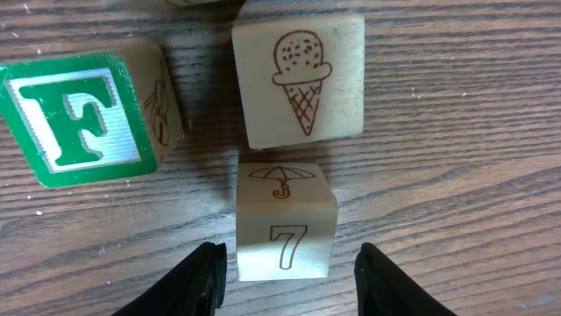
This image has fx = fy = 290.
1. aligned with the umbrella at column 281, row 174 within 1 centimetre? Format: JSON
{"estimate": false}
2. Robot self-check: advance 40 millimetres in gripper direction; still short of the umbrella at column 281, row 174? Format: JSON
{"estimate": false}
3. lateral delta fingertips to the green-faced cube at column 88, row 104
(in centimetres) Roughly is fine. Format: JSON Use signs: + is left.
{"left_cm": 4}
